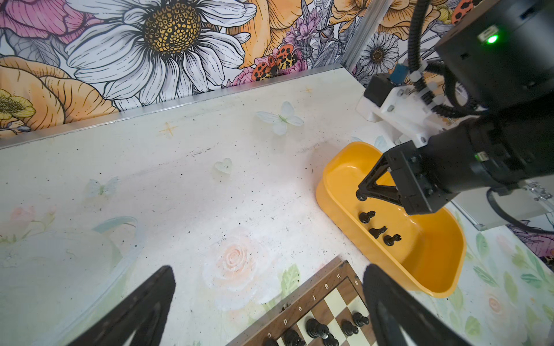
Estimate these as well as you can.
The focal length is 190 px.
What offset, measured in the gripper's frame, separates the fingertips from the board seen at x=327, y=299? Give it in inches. 3.4 inches to the right, 8.0 inches down and 4.4 inches forward
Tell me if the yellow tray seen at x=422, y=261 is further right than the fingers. yes
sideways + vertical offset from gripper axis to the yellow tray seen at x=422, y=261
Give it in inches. 11.0 inches to the right and 8.4 inches down
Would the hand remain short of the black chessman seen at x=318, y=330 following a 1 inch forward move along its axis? yes
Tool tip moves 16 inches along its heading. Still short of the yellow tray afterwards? no
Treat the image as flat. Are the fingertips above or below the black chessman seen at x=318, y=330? above
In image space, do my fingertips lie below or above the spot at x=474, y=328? above
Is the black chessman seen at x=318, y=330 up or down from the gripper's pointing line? down
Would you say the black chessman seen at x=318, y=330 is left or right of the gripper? right
